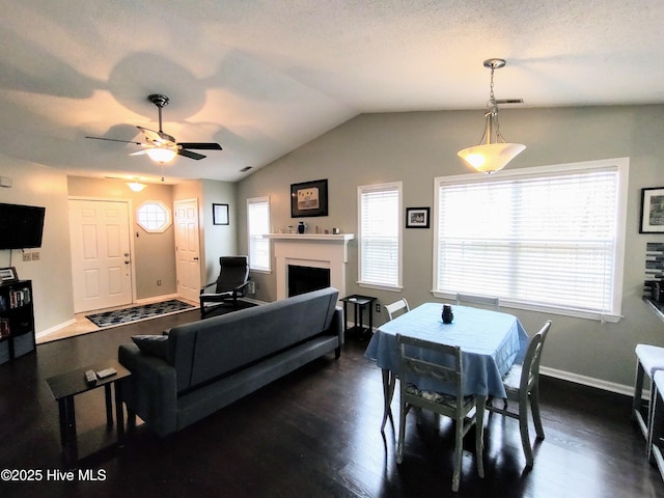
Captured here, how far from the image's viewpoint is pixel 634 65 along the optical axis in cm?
202

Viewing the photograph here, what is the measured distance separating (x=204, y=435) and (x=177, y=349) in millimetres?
730

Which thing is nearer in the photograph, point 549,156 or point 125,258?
point 549,156

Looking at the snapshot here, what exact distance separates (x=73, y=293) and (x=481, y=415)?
6.42 meters

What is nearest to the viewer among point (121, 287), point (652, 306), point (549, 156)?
point (652, 306)

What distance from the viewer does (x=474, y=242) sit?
370 cm

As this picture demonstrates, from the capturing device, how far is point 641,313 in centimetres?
281

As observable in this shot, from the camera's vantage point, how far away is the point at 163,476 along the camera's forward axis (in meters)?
1.97

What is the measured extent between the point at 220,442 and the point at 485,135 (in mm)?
3828

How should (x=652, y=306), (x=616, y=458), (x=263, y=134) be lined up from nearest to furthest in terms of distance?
(x=616, y=458)
(x=652, y=306)
(x=263, y=134)

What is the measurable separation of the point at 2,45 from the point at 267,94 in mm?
2165

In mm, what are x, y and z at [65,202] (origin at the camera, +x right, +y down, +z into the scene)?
(-4286, -744, 5074)

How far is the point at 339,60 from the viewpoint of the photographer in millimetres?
2734

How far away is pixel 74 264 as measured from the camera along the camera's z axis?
224 inches

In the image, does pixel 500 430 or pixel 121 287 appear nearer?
pixel 500 430

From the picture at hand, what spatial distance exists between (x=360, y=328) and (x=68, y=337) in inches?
166

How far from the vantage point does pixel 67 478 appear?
6.48 feet

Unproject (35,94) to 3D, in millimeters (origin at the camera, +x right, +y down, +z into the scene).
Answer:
(-2872, -1494, 3055)

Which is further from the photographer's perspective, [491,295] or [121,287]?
[121,287]

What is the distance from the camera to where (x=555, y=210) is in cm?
316

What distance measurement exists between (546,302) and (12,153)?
6.63 metres

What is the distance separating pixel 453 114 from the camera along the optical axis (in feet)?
12.1

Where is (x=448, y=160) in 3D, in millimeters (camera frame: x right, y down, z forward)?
(1394, -1059, 3762)
